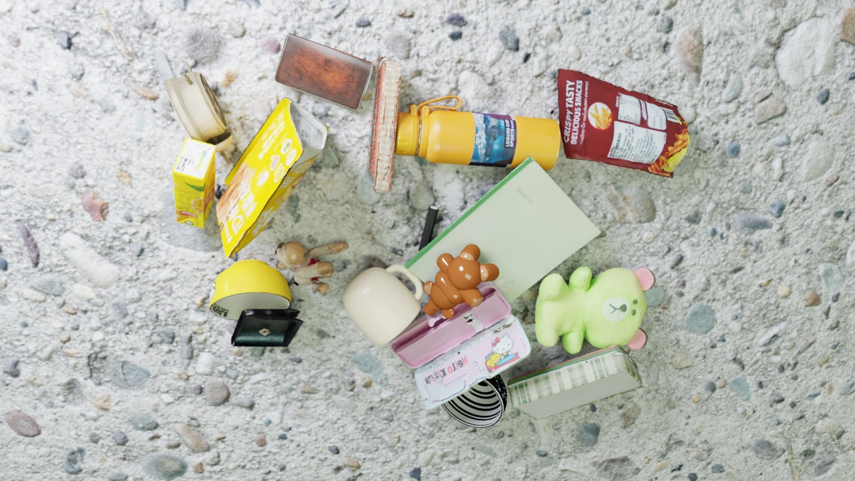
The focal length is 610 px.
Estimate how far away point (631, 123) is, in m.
0.865
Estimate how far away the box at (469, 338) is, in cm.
98.0
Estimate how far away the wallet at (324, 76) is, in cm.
85.0
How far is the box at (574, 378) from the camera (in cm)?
102.9
